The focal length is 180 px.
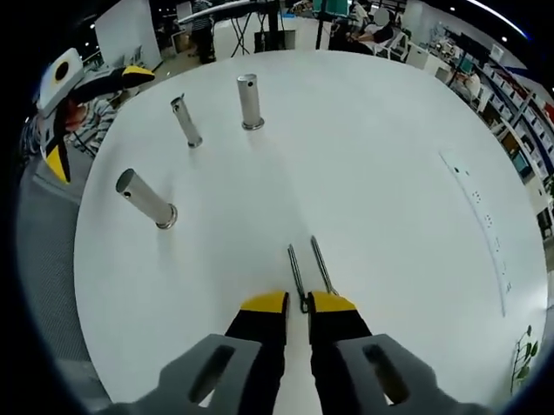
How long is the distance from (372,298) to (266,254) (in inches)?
3.57

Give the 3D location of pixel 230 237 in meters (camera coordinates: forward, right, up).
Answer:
(0.144, -0.038, -0.024)

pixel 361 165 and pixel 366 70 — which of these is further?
pixel 366 70

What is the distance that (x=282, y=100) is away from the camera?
231 millimetres

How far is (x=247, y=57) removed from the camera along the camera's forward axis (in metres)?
0.345

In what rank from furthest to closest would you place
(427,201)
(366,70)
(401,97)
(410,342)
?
1. (366,70)
2. (401,97)
3. (427,201)
4. (410,342)

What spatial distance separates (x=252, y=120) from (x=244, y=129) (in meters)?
0.017

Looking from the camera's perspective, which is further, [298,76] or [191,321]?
[298,76]

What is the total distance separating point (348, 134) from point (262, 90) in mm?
154

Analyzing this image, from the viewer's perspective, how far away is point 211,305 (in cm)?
12.0

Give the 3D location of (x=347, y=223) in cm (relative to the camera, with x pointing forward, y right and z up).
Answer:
(14.6, 5.9, -1.3)

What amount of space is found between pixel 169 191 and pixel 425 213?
0.267 meters

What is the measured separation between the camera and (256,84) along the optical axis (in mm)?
153

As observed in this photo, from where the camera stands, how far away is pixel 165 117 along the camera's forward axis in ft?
0.768

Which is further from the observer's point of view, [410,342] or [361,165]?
[361,165]

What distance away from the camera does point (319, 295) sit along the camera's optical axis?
0.100 metres

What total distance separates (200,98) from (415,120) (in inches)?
14.30

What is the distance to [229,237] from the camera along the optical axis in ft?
0.472

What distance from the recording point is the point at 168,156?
0.191 metres

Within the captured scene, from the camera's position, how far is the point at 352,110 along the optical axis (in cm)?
22.0

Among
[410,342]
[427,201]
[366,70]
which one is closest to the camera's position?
[410,342]

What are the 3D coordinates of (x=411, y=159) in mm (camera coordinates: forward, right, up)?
(179, 166, 61)

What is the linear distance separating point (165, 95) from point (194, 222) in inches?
12.91
